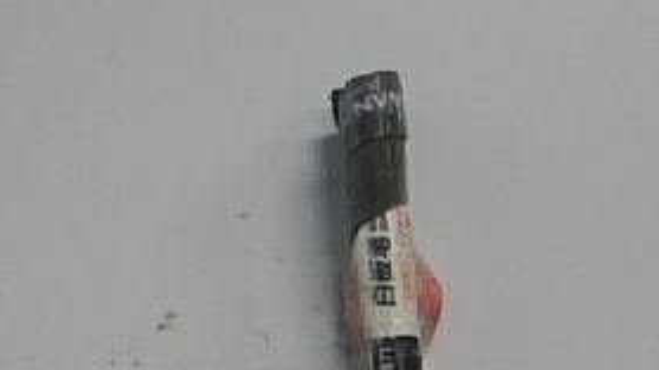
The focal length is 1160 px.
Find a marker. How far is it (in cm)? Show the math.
Location: (392, 285)
Edges: (350, 311), (440, 305)
Apparent size = sqrt((440 - 350)**2 + (311 - 305)**2) = 90 px
True size ~ 2.7 cm
Distance = focal length * true size / apparent size = 1160 * 2.7 / 90 = 34.8 cm
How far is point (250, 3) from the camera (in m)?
0.375
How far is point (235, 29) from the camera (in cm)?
37.3
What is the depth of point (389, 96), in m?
0.340
